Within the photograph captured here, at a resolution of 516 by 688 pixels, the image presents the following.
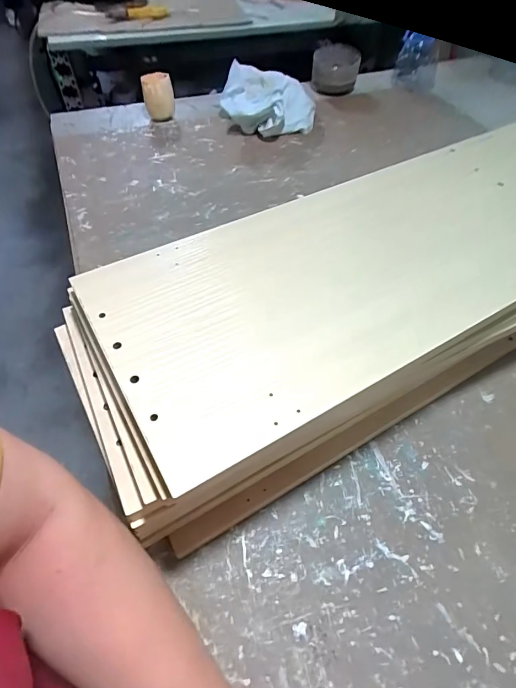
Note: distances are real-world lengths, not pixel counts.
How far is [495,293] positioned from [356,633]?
28.5 cm

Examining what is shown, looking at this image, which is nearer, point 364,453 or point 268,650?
point 268,650

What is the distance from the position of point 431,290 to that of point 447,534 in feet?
0.713

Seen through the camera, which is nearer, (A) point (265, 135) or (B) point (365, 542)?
(B) point (365, 542)

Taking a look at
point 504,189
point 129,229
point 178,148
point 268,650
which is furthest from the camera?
point 178,148

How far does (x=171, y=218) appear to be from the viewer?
63.8 cm

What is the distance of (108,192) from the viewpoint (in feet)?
2.248

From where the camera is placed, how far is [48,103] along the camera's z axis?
170.8cm

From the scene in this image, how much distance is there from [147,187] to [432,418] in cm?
57.3

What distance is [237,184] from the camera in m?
0.698

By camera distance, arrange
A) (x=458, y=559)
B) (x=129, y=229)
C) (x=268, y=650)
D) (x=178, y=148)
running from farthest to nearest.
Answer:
(x=178, y=148), (x=129, y=229), (x=458, y=559), (x=268, y=650)

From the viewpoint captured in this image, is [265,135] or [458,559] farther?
[265,135]

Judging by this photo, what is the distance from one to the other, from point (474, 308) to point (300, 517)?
228mm

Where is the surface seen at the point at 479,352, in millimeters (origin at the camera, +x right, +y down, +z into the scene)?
(248, 10, 451)

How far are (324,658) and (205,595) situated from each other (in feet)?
0.328

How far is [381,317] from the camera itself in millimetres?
294

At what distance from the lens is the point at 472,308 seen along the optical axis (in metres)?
0.306

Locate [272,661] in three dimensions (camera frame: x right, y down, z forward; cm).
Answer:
(1.1, 23.5, 29.9)

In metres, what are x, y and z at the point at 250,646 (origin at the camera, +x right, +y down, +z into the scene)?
(-0.006, 0.228, 0.304)

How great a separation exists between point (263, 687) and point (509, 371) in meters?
0.399

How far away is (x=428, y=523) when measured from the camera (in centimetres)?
36.3

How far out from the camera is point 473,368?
1.475 feet

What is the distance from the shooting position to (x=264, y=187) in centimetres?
70.8
